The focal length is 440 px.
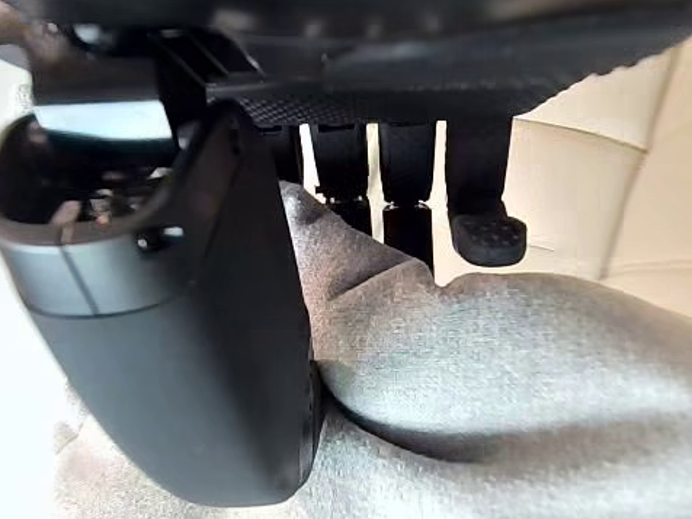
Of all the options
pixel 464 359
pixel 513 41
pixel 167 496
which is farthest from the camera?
pixel 167 496

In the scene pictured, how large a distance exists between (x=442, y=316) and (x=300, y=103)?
0.047 meters

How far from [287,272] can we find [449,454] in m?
0.048

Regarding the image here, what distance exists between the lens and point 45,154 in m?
0.056

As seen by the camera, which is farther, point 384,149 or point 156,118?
point 384,149

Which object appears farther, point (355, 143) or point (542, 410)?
point (355, 143)

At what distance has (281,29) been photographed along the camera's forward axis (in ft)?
0.156

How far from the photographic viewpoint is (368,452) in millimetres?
89

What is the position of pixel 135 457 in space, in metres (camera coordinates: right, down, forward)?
(-0.034, 0.032, 0.072)

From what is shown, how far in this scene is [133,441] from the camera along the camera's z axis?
6.8 cm

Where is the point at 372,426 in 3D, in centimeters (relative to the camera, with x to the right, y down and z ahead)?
(0.6, 3.4, 9.1)

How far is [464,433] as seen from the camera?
84 millimetres

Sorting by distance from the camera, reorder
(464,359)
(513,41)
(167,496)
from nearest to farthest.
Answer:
(513,41), (464,359), (167,496)

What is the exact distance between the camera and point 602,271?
55.8 centimetres

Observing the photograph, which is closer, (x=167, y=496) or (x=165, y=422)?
(x=165, y=422)

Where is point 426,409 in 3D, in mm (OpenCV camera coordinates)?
(16, 29, 84)

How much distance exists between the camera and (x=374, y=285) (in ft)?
0.303

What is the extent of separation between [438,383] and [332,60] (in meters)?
0.060

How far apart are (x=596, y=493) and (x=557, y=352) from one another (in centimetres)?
2.8

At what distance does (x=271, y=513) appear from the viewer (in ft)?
0.327

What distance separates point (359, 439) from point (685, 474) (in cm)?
6.2

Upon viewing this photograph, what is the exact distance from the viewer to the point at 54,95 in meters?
0.052

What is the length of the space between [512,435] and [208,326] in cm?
6.2
